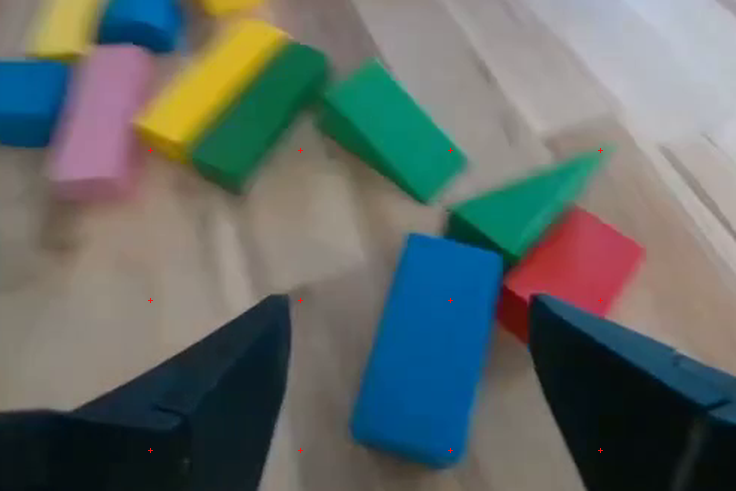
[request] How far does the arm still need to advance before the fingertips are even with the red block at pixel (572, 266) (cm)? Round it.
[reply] 4
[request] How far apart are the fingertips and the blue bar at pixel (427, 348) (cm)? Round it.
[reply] 3
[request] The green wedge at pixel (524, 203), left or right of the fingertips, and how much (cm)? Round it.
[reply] right 4
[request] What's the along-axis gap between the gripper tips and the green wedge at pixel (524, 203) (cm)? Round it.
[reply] 5
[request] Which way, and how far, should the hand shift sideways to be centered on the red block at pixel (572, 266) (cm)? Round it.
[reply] right 5
